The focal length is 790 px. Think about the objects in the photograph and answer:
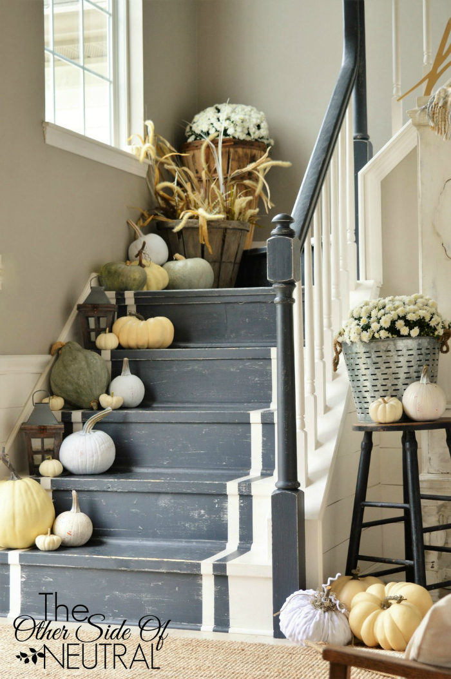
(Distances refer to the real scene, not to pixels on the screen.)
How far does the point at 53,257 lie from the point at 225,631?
1752 mm

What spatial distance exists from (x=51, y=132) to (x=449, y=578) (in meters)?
2.42

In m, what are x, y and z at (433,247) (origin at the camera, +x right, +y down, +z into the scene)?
(0.77, -0.34, 2.94)

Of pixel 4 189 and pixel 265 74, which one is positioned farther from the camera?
pixel 265 74

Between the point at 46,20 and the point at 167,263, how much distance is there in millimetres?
1279

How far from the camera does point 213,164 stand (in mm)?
4398

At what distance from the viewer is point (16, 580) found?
8.48ft

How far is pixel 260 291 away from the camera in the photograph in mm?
3354

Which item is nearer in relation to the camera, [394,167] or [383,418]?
[383,418]

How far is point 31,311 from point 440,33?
2646 mm

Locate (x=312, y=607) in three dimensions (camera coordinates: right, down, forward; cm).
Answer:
(24, 75, 223)

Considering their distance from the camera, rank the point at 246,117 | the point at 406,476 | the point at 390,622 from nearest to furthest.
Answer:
the point at 390,622
the point at 406,476
the point at 246,117

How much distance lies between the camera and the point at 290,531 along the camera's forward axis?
234 cm

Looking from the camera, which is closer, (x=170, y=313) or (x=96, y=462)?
(x=96, y=462)

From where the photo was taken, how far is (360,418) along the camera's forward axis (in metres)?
2.66

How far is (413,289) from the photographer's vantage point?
3229 mm

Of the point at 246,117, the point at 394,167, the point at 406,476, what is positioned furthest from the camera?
the point at 246,117

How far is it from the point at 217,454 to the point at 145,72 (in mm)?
2359

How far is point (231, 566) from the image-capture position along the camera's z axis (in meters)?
2.36

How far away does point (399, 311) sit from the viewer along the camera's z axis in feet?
8.41

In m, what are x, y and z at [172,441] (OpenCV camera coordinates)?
(-0.19, 0.37, 2.90)

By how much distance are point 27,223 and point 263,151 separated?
5.46 feet

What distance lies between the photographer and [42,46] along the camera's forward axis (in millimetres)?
3379
